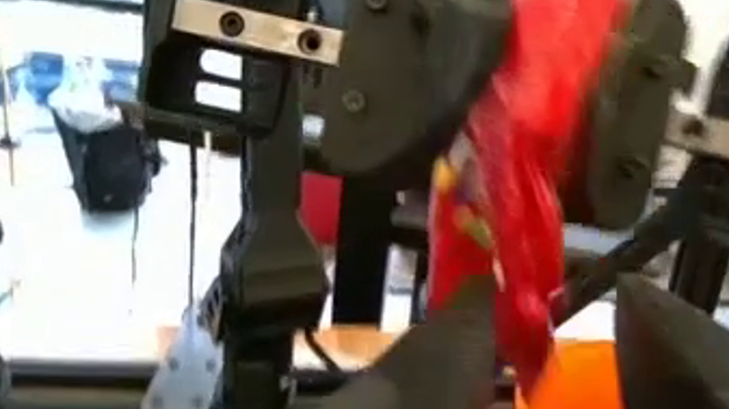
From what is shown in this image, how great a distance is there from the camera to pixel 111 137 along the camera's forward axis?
9.696 ft

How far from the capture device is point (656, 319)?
0.270ft

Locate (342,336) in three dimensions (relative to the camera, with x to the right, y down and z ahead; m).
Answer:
(-0.019, 0.133, 0.724)

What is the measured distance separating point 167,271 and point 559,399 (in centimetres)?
228.3

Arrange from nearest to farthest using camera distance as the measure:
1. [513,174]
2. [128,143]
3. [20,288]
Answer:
[513,174]
[20,288]
[128,143]

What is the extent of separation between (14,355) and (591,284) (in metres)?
0.49

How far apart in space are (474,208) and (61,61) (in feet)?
10.67

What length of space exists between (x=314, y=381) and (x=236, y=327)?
0.355 ft

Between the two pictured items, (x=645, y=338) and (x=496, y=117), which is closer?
(x=645, y=338)

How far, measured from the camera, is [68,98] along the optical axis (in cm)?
311.6

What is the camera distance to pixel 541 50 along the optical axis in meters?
0.12

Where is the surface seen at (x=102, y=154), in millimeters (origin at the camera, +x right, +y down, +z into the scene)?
(-1028, -201, 2969)

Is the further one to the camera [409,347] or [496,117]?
[496,117]

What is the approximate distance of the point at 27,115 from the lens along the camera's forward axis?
3127 mm

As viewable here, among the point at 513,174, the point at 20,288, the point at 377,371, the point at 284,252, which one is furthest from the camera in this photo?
the point at 20,288

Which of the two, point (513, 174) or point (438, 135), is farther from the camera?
point (438, 135)

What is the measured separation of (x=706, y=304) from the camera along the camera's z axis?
0.56 meters

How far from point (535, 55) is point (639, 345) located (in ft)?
0.17

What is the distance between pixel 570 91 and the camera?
114 millimetres

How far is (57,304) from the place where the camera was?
2351 millimetres

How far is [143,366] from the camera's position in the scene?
0.64m

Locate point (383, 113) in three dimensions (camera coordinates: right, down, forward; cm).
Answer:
(0.5, -2.1, 16.6)

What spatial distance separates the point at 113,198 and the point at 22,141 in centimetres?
49.5
